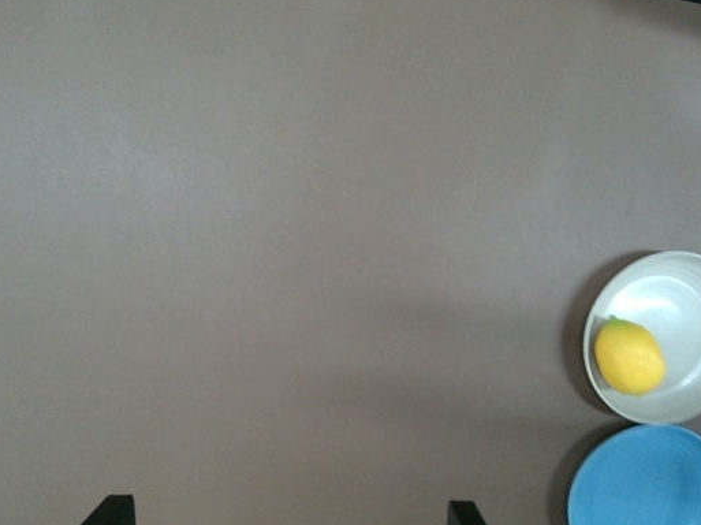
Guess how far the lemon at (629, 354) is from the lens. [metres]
It's roughly 0.561 m from the lens.
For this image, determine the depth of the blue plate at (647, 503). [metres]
Approximately 0.640 m.
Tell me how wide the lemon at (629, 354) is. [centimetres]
Close to 7.6 cm.
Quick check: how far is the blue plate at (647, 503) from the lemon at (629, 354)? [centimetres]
About 21.4 cm, straight-line.
